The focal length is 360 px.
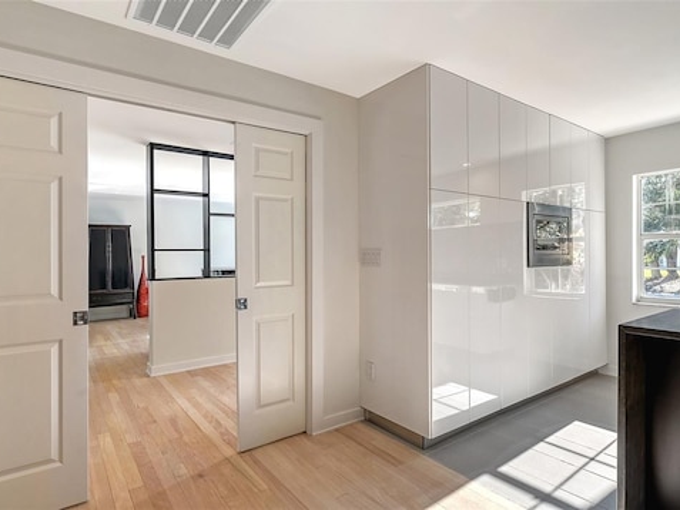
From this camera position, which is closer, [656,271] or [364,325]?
[364,325]

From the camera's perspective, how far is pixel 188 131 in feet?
12.3

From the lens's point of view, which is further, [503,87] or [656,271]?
[656,271]

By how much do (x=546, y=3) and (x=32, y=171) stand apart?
272 cm

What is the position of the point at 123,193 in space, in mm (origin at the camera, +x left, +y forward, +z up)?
(4690, 7399, 1338)

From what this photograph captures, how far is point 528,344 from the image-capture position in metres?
3.18

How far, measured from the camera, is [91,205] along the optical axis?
7.29 m

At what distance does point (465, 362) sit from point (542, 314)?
115cm

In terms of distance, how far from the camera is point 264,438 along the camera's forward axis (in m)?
2.47

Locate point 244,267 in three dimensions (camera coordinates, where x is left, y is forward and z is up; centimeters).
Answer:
(66, 241, -8)

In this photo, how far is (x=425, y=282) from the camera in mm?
2430

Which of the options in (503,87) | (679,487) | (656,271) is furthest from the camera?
(656,271)

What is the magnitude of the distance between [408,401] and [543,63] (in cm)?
243

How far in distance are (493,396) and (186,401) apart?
8.53 feet

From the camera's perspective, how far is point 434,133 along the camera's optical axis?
245cm

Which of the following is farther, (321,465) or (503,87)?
(503,87)

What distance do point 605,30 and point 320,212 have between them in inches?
77.2

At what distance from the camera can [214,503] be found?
1.85m

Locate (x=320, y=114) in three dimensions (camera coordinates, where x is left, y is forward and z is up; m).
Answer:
(0.16, 2.72, 1.06)

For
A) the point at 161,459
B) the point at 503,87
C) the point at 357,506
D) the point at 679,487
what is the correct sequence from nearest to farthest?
the point at 679,487, the point at 357,506, the point at 161,459, the point at 503,87

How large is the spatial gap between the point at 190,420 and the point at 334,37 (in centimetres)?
293

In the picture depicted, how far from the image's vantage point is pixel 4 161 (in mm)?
1618

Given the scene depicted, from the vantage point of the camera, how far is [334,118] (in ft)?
9.20
